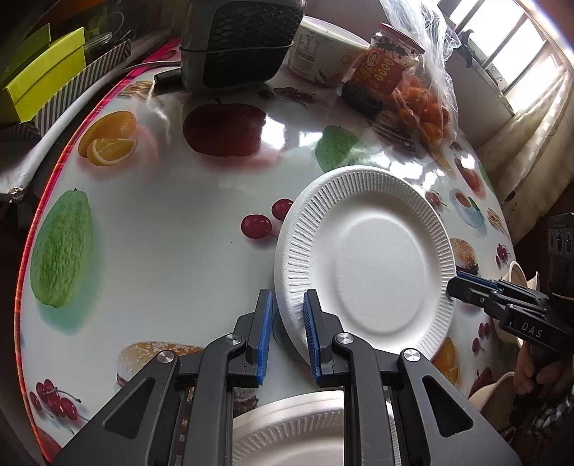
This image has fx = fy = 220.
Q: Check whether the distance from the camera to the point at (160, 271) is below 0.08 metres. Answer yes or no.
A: no
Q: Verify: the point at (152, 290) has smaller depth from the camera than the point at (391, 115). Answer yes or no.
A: yes
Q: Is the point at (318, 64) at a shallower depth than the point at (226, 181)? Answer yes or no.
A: no
